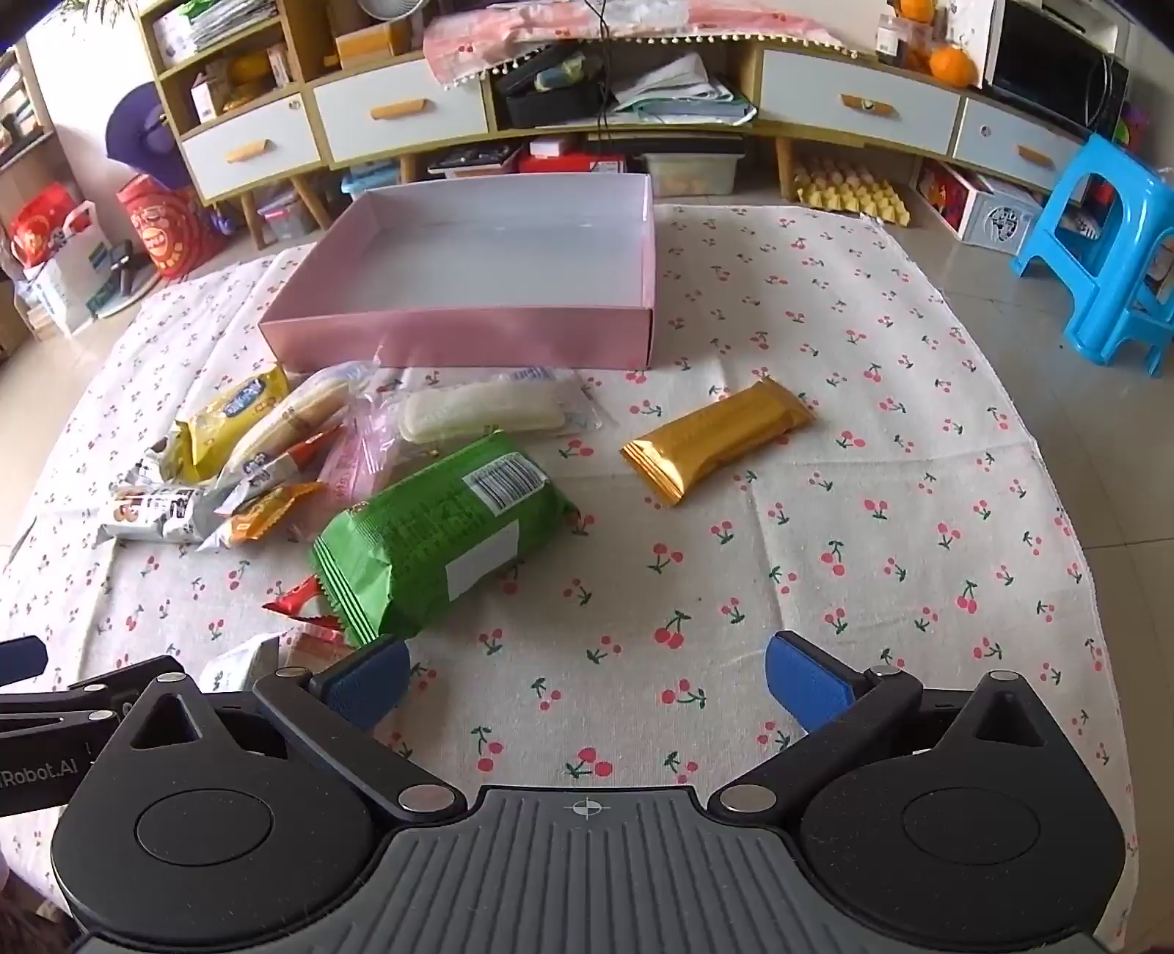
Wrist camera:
Of the pink box and the green bag, the one farther from the camera is the pink box.
A grasp on the green bag requires a jaw opening of about 4.9cm.
By my estimate, the orange packet seen at (x=687, y=448) is 26.2cm from the camera.
